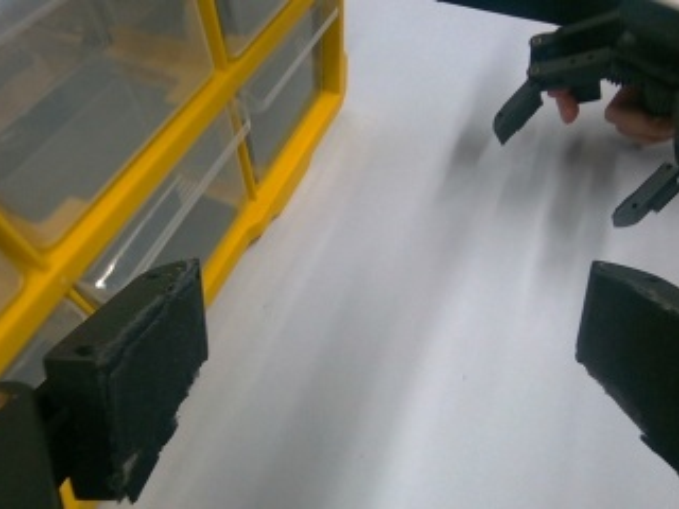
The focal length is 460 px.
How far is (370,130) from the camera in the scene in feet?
1.24

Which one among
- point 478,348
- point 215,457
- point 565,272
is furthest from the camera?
point 565,272

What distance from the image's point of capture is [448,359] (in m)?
0.27

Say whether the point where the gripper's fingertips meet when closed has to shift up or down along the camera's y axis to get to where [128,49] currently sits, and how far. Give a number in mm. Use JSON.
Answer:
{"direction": "up", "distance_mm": 82}

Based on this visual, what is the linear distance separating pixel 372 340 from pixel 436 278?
0.202 ft

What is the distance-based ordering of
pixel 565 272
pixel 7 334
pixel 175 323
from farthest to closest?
pixel 565 272 → pixel 7 334 → pixel 175 323

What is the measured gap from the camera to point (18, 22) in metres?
0.13

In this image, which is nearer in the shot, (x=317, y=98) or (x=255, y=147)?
(x=255, y=147)

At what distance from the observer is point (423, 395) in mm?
261

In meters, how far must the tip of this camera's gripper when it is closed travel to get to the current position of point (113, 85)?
0.13

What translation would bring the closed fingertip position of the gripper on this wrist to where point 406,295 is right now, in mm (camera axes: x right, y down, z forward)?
(30, 19, 183)

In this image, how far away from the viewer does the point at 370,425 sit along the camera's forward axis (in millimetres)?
252

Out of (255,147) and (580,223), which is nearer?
(255,147)

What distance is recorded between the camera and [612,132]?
0.38 meters

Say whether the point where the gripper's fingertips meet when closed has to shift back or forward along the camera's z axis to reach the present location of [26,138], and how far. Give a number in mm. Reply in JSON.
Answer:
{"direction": "forward", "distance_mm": 31}

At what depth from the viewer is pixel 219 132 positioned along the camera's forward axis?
22.8 centimetres

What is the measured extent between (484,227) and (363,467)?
18.0 centimetres

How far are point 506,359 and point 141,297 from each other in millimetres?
241

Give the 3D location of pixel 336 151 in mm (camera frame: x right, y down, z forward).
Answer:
(-2, -81, 366)

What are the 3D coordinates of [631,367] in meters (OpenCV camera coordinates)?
(0.052, 0.020, 0.080)

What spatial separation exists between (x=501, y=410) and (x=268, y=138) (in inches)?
8.57

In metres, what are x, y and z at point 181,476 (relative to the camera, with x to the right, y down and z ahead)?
(-0.081, 0.114, 0.238)

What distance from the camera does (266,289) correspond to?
0.30m

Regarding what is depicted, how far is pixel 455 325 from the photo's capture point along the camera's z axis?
285 millimetres

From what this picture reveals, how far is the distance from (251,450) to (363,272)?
5.01 inches

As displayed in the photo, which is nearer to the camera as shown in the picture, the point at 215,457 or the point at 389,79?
the point at 215,457

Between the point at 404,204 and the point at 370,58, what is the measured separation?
0.571 ft
